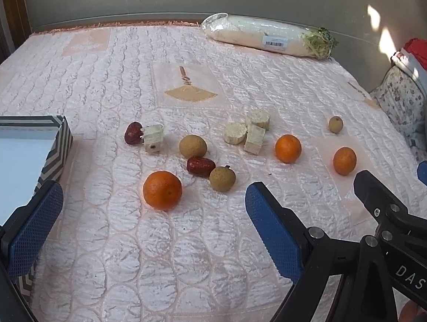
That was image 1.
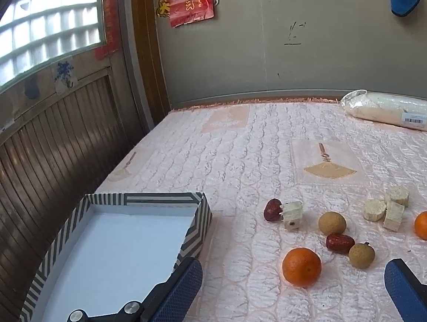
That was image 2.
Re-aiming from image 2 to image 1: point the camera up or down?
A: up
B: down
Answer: B: down
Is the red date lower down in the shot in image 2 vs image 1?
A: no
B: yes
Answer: B: yes
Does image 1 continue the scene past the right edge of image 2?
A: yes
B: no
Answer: A: yes
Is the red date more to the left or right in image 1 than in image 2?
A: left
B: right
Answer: A: left
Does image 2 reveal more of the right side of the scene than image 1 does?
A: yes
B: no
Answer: B: no
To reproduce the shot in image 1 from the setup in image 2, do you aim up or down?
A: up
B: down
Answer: B: down
